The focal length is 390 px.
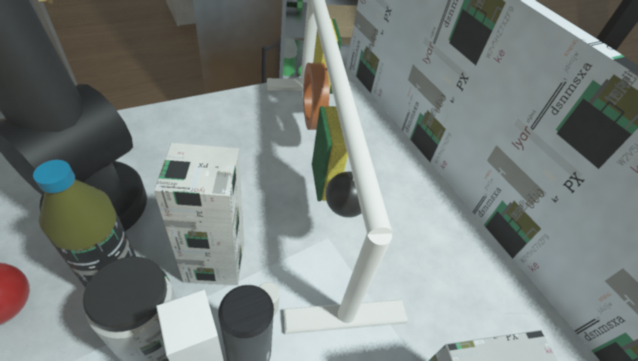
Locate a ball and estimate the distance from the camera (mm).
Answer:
(343, 195), 454 mm

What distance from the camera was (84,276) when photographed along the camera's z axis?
1.480ft

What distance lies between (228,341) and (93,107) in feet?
1.033

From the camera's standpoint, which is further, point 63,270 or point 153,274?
point 63,270

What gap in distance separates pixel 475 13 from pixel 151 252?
0.563 meters

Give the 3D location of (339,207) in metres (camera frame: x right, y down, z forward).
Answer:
(0.024, 0.032, 0.460)

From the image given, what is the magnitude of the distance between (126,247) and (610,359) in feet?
2.047

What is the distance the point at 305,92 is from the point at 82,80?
158.3 cm

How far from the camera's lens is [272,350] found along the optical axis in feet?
1.583

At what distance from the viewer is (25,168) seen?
1.475ft

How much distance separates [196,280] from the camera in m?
0.521

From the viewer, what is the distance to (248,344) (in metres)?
0.377

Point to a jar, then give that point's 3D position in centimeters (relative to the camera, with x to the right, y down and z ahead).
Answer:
(129,307), at (-17.8, 12.0, 37.0)

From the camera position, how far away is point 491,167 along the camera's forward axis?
23.65 inches

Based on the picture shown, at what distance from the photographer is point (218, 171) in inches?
15.83

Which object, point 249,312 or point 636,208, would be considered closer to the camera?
point 249,312

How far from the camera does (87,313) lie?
36.3 centimetres

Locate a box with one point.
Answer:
(203, 211)

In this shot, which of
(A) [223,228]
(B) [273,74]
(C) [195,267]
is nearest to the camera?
(A) [223,228]

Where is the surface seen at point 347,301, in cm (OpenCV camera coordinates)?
(3.3, 14.1, 46.2)

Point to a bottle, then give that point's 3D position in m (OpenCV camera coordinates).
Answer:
(79, 221), at (-0.237, 0.041, 0.390)
